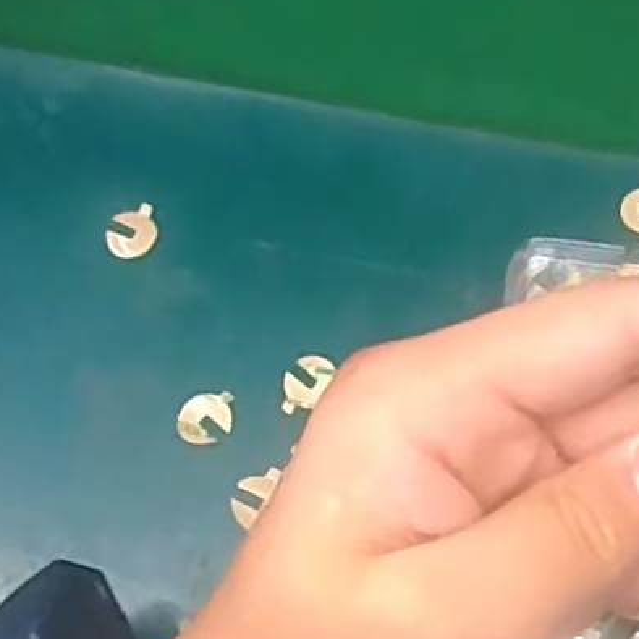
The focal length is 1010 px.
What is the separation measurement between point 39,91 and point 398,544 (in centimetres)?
28.5

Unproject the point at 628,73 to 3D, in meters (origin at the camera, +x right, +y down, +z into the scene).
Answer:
(0.177, -0.141, 0.564)

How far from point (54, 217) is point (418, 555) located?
243 millimetres

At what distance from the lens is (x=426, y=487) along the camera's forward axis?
0.587 ft

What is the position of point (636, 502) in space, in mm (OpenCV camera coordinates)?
(60, 35, 188)

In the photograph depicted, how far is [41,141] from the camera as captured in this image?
0.389m

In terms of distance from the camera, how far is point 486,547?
0.579 ft

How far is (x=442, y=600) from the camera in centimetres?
17.0

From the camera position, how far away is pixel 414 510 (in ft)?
0.586

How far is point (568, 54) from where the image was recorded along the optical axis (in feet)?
1.849

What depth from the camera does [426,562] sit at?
17.4cm

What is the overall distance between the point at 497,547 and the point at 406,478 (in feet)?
0.067

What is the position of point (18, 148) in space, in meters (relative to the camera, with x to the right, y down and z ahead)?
(-0.112, -0.065, 0.388)

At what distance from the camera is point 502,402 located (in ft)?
0.594

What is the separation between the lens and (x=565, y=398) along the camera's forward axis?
0.612 feet

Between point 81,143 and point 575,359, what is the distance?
0.256 m
